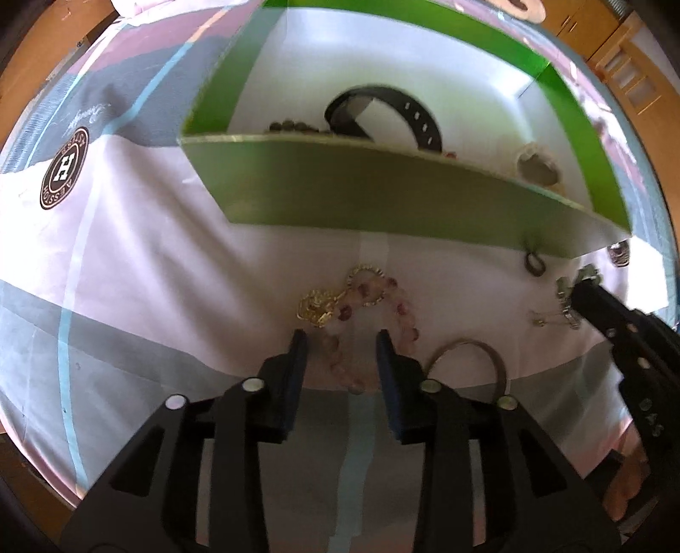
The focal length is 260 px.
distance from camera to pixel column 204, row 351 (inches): 5
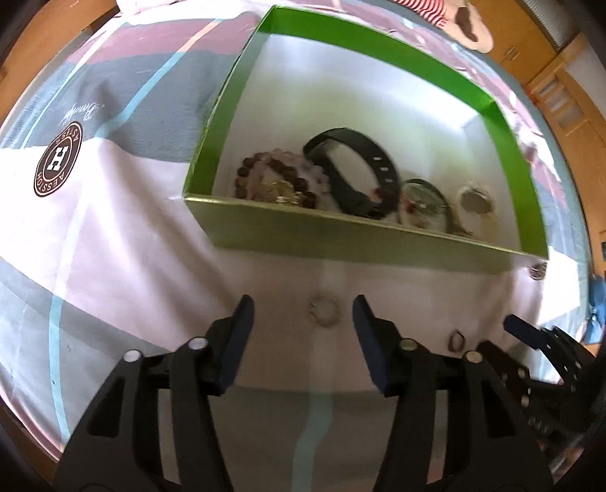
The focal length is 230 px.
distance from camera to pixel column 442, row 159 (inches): 8
